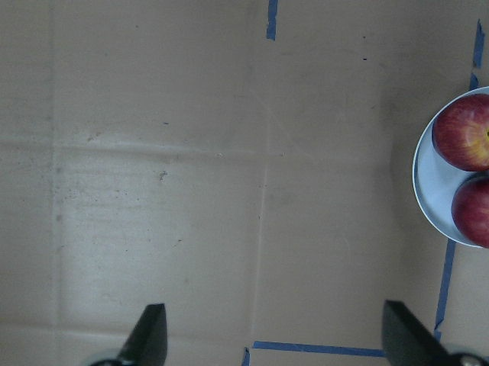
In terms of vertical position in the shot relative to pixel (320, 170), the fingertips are further down.
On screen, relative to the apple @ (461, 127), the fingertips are lower.
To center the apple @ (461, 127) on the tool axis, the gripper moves 19.6 centimeters right and 9.3 centimeters up.
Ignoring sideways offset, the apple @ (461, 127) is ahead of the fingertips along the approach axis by 19.8 centimeters.
